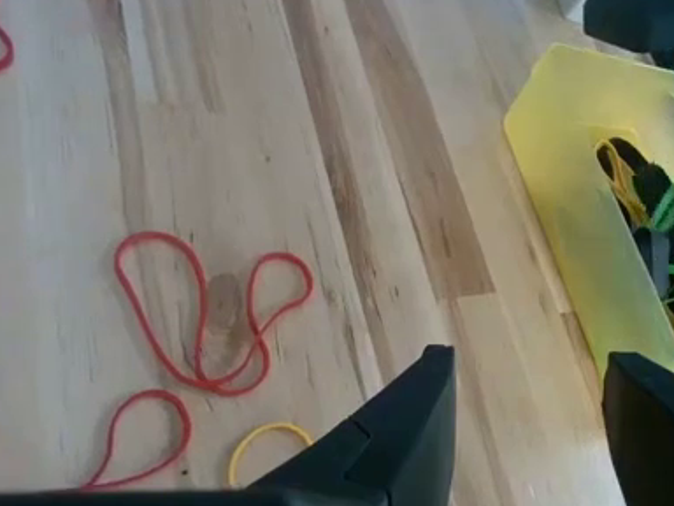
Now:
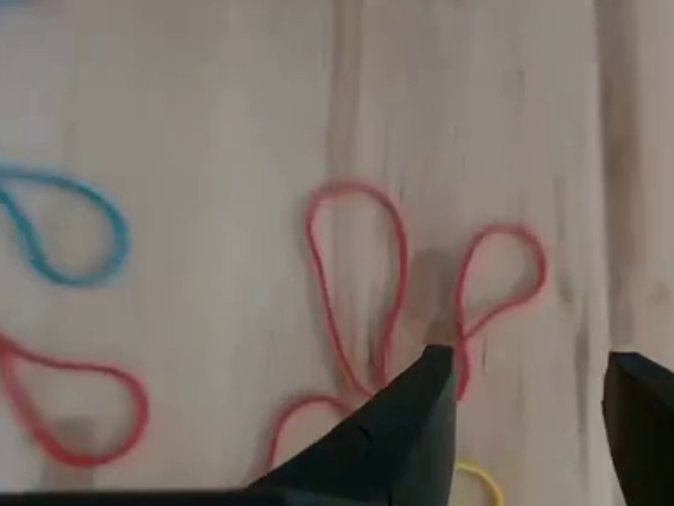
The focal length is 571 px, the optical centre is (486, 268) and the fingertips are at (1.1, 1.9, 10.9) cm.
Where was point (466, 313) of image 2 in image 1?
[257, 317]
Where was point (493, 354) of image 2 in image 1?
[284, 342]
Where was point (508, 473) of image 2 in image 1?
[310, 423]
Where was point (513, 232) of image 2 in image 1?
[283, 258]
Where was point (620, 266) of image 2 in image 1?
[363, 275]
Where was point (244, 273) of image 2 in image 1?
[61, 306]
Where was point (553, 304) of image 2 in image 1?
[322, 304]
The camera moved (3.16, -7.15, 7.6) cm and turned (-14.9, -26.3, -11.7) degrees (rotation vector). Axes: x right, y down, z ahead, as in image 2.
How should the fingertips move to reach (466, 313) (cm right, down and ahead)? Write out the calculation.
In image 1: (257, 317)
Lens distortion: small
Corrected for the turn = (257, 317) rotated by (14.9, 26.3, 11.7) degrees = (539, 149)
Parallax in y = 149 - 313 = -164 px
Pixels from centre = 149 - 268 = -119 px
Depth = (focal length · move down - pixels from centre · move ahead) / parallax = (571 · (-7.15) - (-119) · 7.6) / (-164) = (-4082.65 - (-904.4)) / (-164) = -3178.25 / (-164) = 19.4 cm
Right of the camera = (x - centre x) · depth / focal length = (466 - 486) · 19.4 / 571 = -0.7 cm
Down from the camera = (y - centre y) · depth / focal length = (313 - 268) · 19.4 / 571 = 1.5 cm
From the fingertips = (right, down, depth) - fingertips = (-0.7, 1.5, 19.4) - (1.1, 1.9, 10.9) = (-1.8, -0.4, 8.5) cm
Would closing now pinch that exact spot? no
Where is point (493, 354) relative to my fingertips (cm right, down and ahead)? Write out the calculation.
In image 1: (284, 342)
Lens distortion: small
Corrected for the turn = (284, 342) rotated by (14.9, 26.3, 11.7) degrees = (558, 177)
Parallax in y = 177 - 354 = -177 px
Pixels from centre = 177 - 268 = -91 px
Depth = (focal length · move down - pixels from centre · move ahead) / parallax = (571 · (-7.15) - (-91) · 7.6) / (-177) = (-4082.65 - (-691.6)) / (-177) = -3391.05 / (-177) = 19.2 cm
Right of the camera = (x - centre x) · depth / focal length = (493 - 486) · 19.2 / 571 = 0.2 cm
Down from the camera = (y - centre y) · depth / focal length = (354 - 268) · 19.2 / 571 = 2.9 cm
From the fingertips = (right, down, depth) - fingertips = (0.2, 2.9, 19.2) - (1.1, 1.9, 10.9) = (-0.9, 1.0, 8.3) cm
Would closing now pinch that exact spot? no
